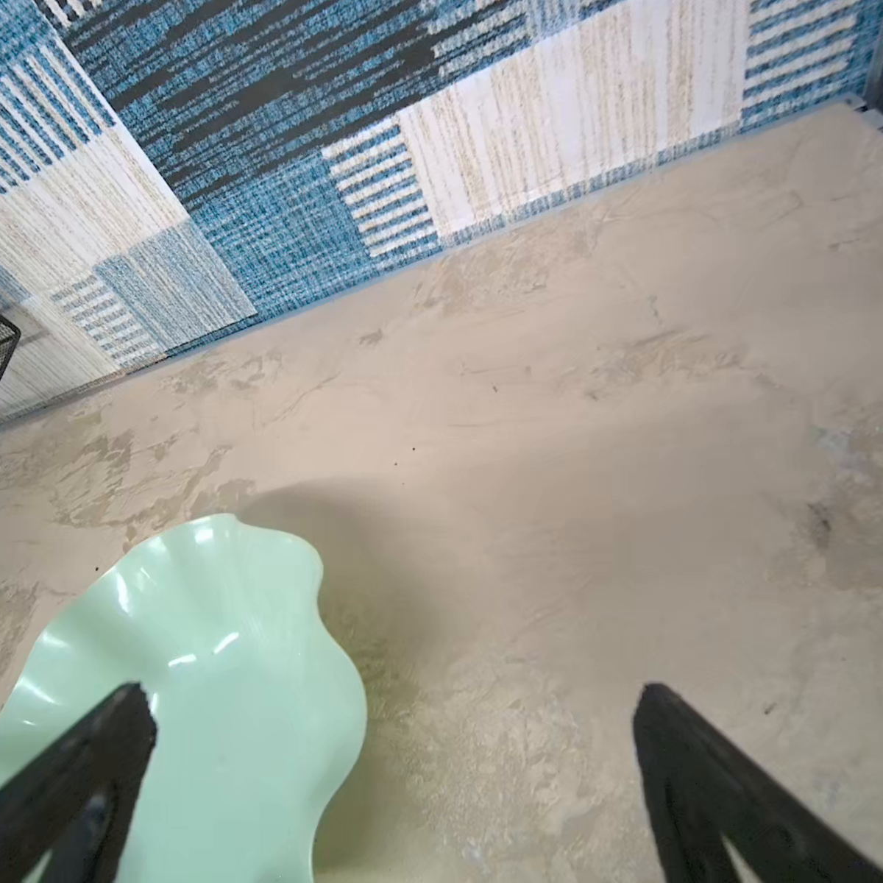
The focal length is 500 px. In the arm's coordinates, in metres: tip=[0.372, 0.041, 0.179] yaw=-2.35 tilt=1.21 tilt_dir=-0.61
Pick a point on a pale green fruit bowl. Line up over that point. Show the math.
Pale green fruit bowl: pixel (196, 620)
Spot straight below the gripper: (543, 810)
Gap right in the image ≈ -0.187 m
Gap up in the image ≈ 0.097 m
Image right, in the arm's axes = (cos(yaw), sin(yaw)) = (cos(-2.35), sin(-2.35)) = (-0.703, -0.711)
Image up, in the arm's axes = (-sin(yaw), cos(yaw)) = (0.711, -0.703)
Move = gap right · image right + gap up · image up = -0.187 · (-0.703, -0.711) + 0.097 · (0.711, -0.703) = (0.200, 0.065) m
Target = tip + move = (0.372, 0.041) + (0.200, 0.065) = (0.572, 0.106) m
Length of the move = √(0.200² + 0.065²) = 0.210 m
Already lined up (within 0.02 m)? 0.210 ≥ 0.02, so no
